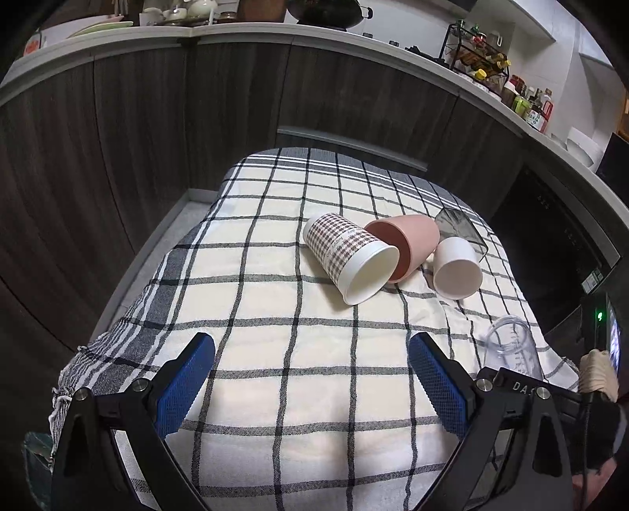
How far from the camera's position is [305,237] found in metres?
0.28

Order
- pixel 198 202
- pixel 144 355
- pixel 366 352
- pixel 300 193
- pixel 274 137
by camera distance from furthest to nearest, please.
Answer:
pixel 198 202, pixel 274 137, pixel 300 193, pixel 366 352, pixel 144 355

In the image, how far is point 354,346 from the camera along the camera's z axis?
0.723 feet

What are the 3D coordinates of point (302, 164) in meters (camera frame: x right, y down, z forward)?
(-0.019, -0.207, 0.456)

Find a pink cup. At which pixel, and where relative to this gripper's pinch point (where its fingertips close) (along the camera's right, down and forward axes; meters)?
(409, 240), offset (0.102, -0.063, 0.106)

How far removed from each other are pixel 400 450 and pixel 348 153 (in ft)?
2.92

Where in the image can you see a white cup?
[458,269]

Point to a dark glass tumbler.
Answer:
(460,228)

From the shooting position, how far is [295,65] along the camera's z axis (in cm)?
58.9

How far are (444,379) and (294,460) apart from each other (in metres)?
0.14

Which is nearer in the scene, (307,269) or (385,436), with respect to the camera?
(385,436)

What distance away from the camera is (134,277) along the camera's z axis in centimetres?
69.7

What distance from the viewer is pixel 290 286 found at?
254mm

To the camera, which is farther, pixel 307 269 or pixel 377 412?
pixel 307 269

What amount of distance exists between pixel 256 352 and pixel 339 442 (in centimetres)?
10.5

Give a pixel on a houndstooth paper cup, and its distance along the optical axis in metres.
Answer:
(348, 256), 0.222 metres

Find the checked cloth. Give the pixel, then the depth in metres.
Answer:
(275, 315), 0.228 metres

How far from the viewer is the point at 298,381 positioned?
0.19 m

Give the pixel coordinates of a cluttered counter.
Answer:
[511, 87]

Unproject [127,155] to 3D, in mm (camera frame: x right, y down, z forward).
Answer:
(-542, -329, 500)

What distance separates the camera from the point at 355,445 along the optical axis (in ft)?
0.51

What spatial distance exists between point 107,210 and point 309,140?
71.7 cm

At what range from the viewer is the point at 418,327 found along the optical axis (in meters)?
0.25
